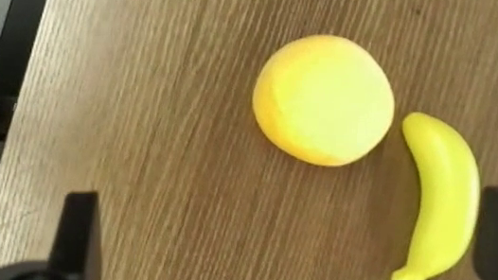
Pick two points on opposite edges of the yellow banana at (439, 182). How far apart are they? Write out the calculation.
Physical size: about 8.5 cm
Opposite edges: (432, 277), (444, 122)
Size in pixels = sqrt((444 - 432)^2 + (277 - 122)^2) = 155 px
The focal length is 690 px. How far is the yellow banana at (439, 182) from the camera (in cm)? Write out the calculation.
Depth = focal length * physical size / size in pixels = 690 * 8.5 / 155 = 37.8 cm
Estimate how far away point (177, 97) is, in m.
0.391
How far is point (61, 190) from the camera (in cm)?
39.3
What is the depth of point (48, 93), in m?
0.390
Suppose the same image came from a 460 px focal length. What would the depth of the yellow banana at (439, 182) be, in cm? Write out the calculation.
Depth = focal length * physical size / size in pixels = 460 * 8.5 / 155 = 25.2 cm
